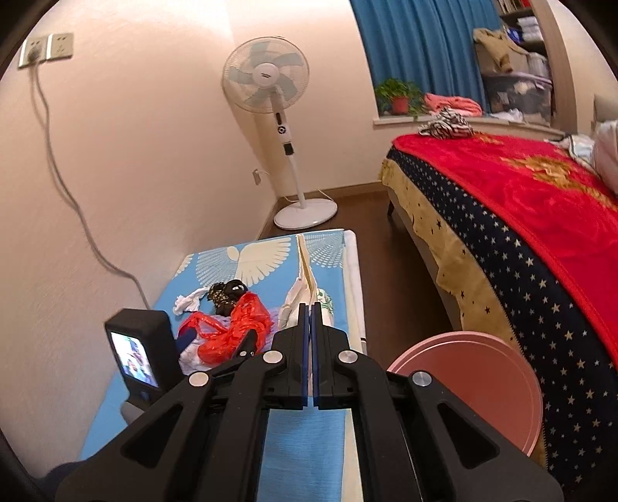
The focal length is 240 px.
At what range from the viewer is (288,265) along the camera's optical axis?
0.500m

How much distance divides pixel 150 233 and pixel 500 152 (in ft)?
3.439

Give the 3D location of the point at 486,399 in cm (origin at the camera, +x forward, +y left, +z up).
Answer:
(25.4, -29.7, -24.5)

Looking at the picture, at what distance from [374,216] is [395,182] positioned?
0.419 meters

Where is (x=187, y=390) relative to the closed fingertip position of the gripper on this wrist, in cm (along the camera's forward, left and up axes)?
(-7.0, 4.0, -0.7)

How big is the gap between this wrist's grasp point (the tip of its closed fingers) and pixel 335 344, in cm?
3.9

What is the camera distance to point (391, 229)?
3.952 feet

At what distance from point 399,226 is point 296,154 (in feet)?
2.629

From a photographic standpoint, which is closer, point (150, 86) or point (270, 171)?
point (150, 86)

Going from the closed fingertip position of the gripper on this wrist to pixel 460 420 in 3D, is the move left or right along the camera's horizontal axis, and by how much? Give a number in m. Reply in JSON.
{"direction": "right", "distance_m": 0.043}

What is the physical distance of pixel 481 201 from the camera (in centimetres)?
33.6

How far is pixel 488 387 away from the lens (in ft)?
0.833

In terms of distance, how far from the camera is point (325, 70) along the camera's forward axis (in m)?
1.126

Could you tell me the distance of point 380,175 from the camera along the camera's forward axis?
44.64 inches

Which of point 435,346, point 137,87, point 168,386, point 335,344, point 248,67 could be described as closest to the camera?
point 335,344

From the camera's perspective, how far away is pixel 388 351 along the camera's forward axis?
2.210 feet

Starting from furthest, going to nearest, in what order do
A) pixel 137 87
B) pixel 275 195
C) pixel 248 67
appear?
1. pixel 275 195
2. pixel 248 67
3. pixel 137 87

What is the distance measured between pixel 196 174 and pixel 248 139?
630 millimetres

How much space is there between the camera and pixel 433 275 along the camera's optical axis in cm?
60.3

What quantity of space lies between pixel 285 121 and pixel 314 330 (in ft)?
4.248

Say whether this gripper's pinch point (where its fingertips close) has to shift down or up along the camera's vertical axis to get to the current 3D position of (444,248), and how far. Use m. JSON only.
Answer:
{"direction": "up", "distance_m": 0.048}

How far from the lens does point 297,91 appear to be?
1.014 meters

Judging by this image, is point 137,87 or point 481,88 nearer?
point 137,87

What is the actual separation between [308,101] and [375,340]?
1348 mm

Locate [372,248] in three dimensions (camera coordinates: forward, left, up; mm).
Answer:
(1115, -302, 26)

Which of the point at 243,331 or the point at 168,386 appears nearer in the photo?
the point at 168,386

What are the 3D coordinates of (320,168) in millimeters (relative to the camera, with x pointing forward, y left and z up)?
(1513, -72, 566)
